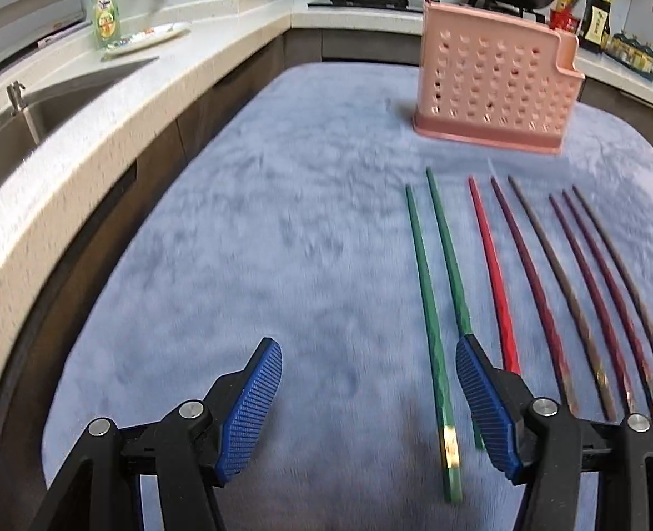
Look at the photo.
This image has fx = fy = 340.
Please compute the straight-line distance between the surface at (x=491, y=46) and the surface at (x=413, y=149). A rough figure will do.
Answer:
134 mm
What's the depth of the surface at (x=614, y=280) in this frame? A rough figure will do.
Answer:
201 mm
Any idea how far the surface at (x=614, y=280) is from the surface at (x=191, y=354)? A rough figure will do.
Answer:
310 mm
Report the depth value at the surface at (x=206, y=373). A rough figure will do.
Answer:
178 mm
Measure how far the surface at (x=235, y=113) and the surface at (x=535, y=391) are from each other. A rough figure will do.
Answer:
550 mm
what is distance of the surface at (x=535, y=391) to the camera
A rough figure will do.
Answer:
157 mm
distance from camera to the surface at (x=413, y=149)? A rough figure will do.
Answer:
319 mm
